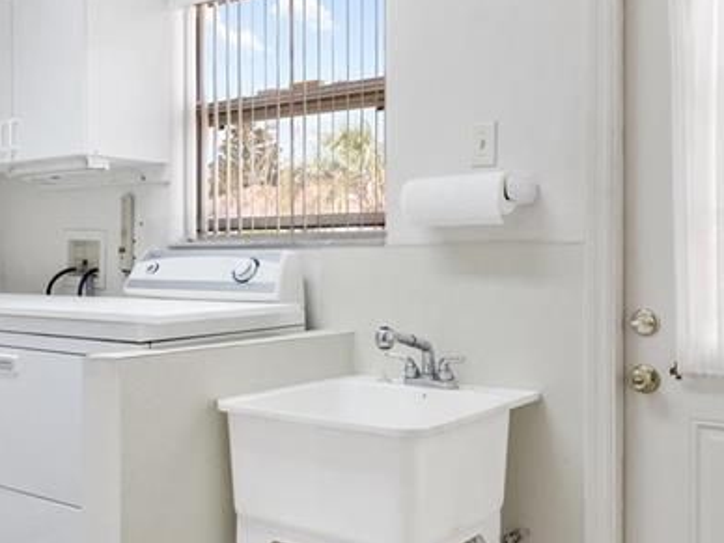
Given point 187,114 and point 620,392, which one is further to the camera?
point 187,114

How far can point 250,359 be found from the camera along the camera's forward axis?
7.67 ft

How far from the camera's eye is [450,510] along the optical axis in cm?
206

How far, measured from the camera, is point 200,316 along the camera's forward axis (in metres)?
2.28

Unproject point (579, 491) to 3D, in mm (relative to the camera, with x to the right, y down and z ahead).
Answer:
(546, 563, 2353)

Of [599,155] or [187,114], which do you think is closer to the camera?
[599,155]

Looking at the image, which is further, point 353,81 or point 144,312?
point 353,81

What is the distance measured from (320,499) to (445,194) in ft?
2.80

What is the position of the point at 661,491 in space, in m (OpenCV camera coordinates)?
(0.73, 0.55, 2.31)

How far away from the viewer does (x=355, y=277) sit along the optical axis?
272 cm

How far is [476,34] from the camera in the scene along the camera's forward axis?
98.2 inches

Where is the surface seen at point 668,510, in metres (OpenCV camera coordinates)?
(0.75, 0.59, 2.29)

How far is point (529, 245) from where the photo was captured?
2413 millimetres

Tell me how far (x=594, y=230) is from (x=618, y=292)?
0.17 m

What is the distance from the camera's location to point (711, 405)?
2.24 meters

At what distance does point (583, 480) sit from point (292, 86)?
1497mm

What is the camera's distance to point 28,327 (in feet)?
8.17

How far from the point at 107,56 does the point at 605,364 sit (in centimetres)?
187

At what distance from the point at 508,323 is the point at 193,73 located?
4.93 feet

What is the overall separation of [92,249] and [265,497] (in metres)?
1.64

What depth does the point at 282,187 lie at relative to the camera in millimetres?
2946
